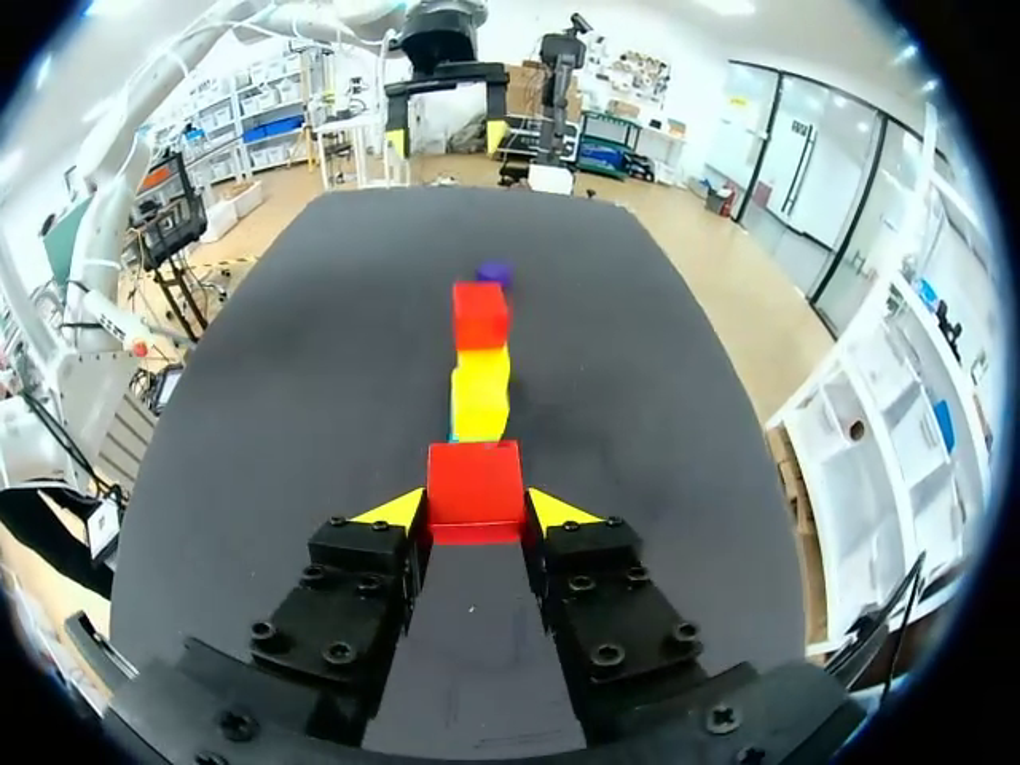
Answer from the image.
The red cube at (480, 303) is at a depth of 19.4 centimetres.
The true width of the red cube at (480, 303) is 3.0 centimetres.
